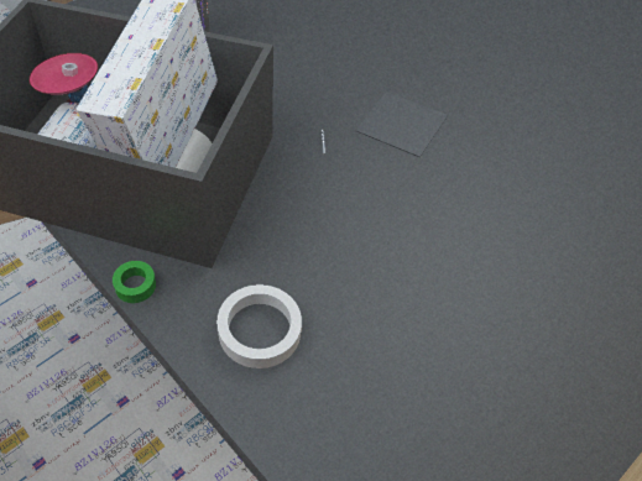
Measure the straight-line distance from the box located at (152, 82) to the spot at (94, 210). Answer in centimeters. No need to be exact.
Roughly 20 centimetres in a straight line.
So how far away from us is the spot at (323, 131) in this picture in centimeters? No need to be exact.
Estimated at 103 centimetres.
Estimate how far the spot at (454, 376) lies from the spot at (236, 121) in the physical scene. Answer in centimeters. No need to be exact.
~40 centimetres
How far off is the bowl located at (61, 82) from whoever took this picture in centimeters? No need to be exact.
Roughly 90 centimetres.
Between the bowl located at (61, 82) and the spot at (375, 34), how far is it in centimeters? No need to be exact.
About 57 centimetres.
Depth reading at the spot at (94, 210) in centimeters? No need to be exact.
It's about 84 centimetres away.
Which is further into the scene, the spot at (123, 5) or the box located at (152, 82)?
That would be the spot at (123, 5).
